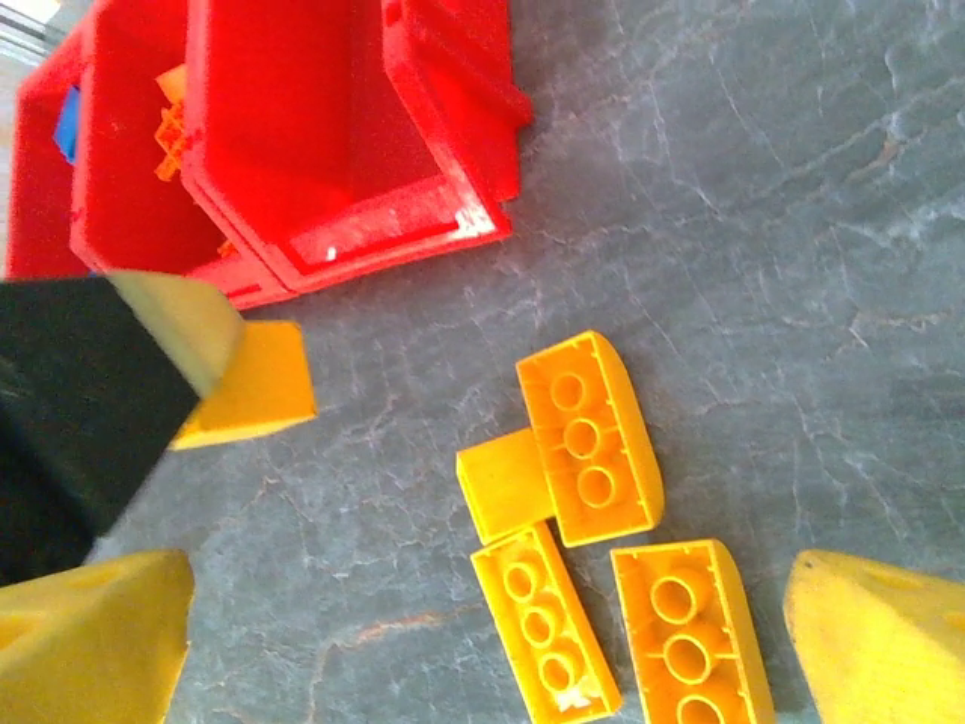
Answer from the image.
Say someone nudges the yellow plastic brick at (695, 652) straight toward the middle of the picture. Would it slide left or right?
left
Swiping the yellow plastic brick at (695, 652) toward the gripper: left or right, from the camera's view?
left
